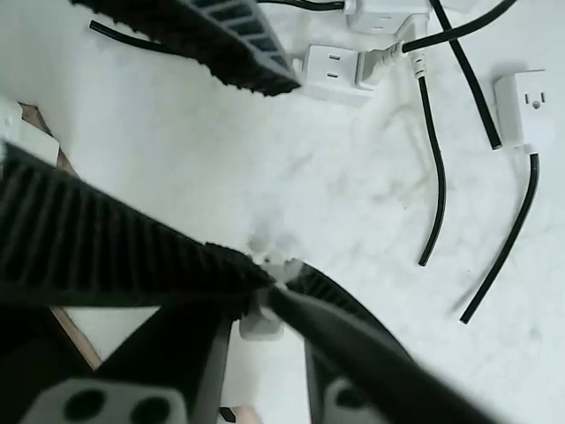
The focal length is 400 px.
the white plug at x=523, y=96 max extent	53 millimeters
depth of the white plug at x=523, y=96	268 millimeters
